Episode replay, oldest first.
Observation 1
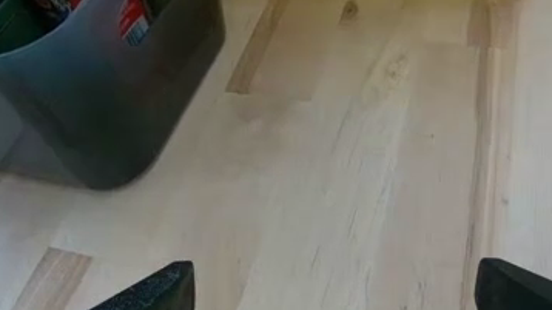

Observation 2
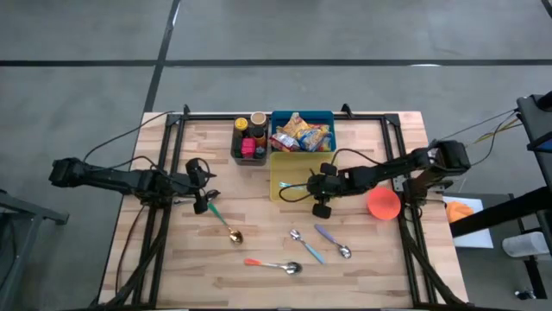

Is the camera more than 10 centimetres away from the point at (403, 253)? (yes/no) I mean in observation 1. Yes
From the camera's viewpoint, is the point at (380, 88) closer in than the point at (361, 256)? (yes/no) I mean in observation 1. No
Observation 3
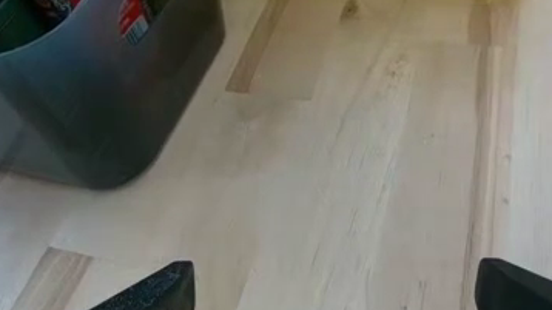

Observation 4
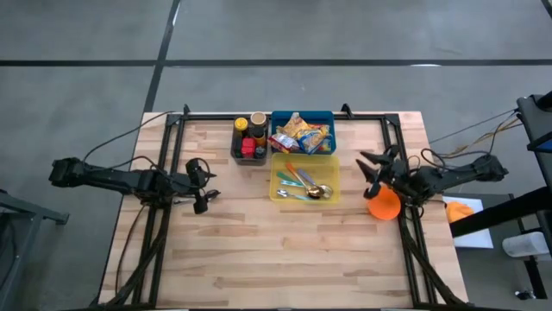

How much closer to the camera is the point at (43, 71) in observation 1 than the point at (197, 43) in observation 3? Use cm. 7.5
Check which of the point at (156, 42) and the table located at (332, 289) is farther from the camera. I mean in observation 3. point at (156, 42)
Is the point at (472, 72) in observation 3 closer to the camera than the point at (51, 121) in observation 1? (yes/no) No
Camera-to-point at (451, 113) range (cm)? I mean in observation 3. 21.4
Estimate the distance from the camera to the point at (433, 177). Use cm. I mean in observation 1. 19.5
